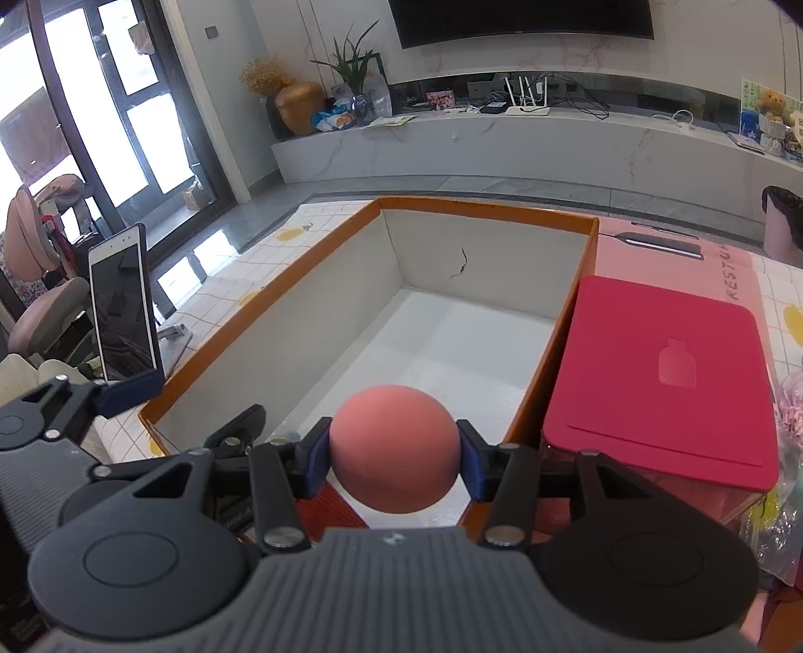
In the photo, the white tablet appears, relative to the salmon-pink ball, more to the left.
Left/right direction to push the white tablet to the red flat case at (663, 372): right.
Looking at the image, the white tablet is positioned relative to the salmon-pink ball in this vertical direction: up.
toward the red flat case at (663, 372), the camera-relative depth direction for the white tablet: closer
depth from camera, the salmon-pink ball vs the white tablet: closer
